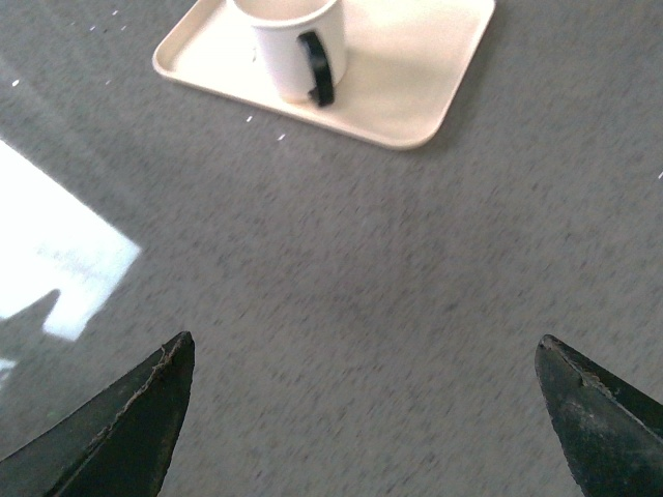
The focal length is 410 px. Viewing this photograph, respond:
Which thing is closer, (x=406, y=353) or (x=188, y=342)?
(x=188, y=342)

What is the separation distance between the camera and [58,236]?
34.8 cm

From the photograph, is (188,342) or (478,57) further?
(478,57)

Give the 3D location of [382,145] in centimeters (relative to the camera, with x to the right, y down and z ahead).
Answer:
(4.5, -9.5, 36.3)

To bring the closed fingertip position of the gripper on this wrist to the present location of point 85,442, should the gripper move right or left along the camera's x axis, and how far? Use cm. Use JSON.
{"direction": "left", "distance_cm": 4.6}

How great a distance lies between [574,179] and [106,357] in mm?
390

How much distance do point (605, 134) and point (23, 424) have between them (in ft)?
1.660

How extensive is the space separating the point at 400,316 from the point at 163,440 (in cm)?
23.1

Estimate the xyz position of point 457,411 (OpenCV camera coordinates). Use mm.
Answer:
(82, 103, 267)

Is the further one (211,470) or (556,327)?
(556,327)

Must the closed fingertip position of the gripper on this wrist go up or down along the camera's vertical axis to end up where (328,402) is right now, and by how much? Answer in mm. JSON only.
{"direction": "down", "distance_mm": 77}

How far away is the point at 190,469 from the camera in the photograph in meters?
0.264

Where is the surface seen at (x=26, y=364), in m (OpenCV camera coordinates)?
(-0.226, 0.082, 0.302)

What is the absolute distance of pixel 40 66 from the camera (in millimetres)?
447

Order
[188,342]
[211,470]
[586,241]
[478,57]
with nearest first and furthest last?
1. [188,342]
2. [211,470]
3. [586,241]
4. [478,57]

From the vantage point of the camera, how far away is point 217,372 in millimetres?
290

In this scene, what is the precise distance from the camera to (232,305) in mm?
312

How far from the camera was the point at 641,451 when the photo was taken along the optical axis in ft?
0.228

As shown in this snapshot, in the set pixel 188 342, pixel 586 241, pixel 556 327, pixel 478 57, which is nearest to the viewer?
pixel 188 342

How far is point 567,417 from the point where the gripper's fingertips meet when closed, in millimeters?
46

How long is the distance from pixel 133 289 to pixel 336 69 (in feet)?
0.816

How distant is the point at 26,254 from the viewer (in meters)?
0.343

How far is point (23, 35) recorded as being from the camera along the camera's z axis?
0.474 metres

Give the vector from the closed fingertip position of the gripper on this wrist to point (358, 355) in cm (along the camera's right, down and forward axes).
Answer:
(1.1, 4.9, 18.9)

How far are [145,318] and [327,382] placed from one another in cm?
14.7

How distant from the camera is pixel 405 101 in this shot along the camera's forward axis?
382mm

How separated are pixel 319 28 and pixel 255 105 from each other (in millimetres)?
112
